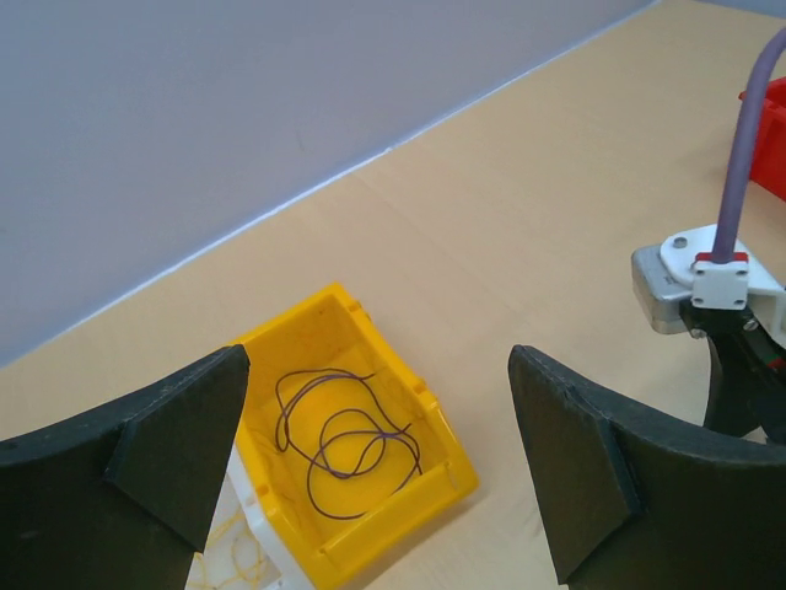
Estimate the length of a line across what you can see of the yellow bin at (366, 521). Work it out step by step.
Real span ≈ 18.0 cm
Edge pixels: (254, 330), (402, 537)
Span in pixels = √((402 − 254)² + (537 − 330)²) = 254 px
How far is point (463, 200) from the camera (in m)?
0.53
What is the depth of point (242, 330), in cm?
47.2
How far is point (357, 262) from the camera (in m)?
0.50
